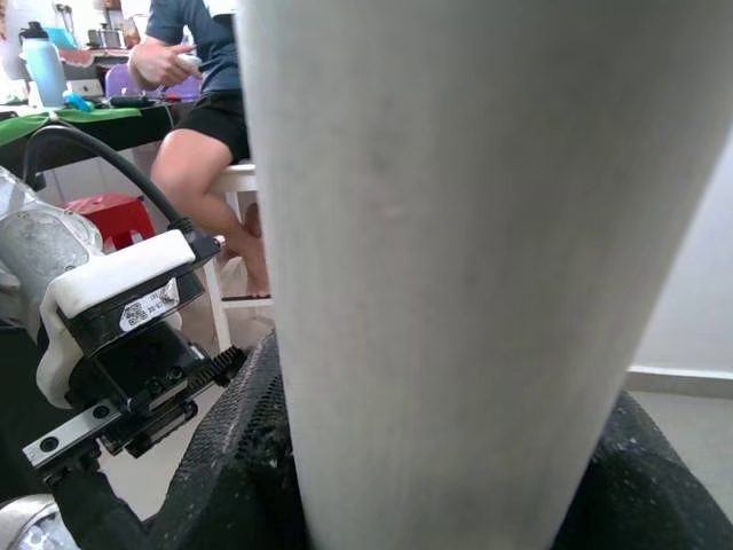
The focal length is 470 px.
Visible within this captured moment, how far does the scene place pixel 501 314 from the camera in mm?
52

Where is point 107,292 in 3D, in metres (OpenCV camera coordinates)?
(-0.094, 0.005, 0.167)

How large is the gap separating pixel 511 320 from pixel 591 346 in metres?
0.01

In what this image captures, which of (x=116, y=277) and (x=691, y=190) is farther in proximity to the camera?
(x=116, y=277)

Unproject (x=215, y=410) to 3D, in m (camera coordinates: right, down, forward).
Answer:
(-0.022, 0.019, 0.067)

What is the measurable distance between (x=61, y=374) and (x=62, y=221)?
79mm

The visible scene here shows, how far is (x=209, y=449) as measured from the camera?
0.06 metres

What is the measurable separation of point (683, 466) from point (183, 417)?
19.7cm

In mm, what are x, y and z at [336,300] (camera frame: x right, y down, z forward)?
(-4, 3, 55)

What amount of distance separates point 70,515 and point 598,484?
7.81 inches

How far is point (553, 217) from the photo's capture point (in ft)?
0.15

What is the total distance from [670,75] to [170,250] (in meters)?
0.17

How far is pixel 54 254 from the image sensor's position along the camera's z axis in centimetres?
21.0

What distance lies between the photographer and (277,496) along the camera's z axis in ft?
0.20

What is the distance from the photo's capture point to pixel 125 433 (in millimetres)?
193

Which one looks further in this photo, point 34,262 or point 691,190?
point 34,262

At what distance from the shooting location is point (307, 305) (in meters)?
0.06

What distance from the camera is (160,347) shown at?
18.8 cm

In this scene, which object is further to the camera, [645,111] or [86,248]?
[86,248]

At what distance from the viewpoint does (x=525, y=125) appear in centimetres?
4.2

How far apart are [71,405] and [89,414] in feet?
0.08
